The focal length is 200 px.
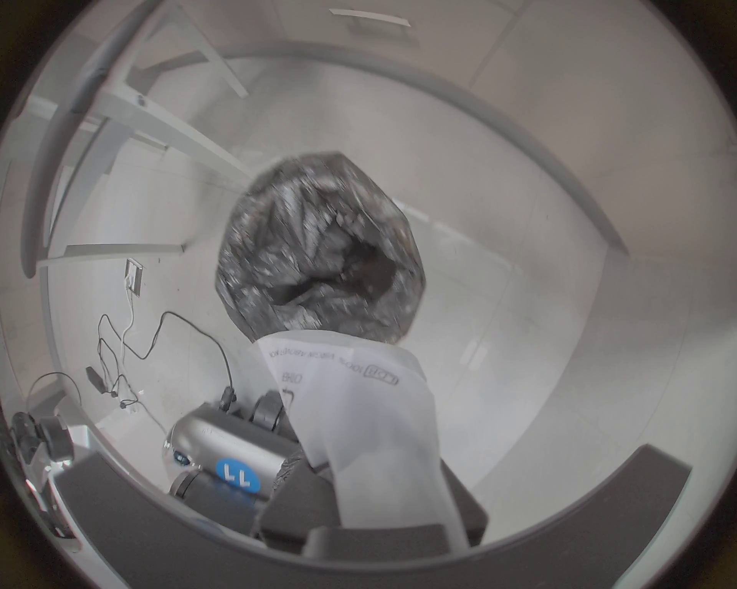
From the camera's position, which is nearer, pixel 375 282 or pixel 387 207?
pixel 387 207

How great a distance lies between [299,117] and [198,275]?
1.640ft

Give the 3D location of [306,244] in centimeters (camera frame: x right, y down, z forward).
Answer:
(-7.0, -5.8, 21.7)

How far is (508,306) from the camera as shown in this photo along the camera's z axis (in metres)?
0.49

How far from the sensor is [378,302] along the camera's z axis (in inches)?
8.81

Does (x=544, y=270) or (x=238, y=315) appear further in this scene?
(x=544, y=270)

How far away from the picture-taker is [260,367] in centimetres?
49.8

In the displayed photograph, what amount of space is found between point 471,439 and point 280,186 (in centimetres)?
88.8

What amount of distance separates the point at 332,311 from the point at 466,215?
0.41 meters

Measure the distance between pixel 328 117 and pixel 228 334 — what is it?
2.078ft

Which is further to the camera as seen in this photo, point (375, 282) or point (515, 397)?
point (515, 397)

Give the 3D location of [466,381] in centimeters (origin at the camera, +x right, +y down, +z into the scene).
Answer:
(29.5, 25.6, 52.7)

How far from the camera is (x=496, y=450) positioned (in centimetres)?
59.5

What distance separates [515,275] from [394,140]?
1.577 ft

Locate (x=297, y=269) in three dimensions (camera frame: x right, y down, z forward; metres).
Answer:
(-0.086, -0.032, 0.234)

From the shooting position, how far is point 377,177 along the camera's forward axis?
42.1cm

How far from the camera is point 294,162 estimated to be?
0.19 m

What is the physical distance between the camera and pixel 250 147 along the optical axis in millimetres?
387

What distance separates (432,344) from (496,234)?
0.34 meters

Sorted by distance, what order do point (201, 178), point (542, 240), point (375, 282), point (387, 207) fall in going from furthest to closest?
point (542, 240) > point (201, 178) > point (375, 282) > point (387, 207)

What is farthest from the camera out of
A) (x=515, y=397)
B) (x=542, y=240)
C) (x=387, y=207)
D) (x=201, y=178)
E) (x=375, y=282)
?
(x=515, y=397)

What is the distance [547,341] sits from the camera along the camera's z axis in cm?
51.7

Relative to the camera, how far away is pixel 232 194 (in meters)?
0.41
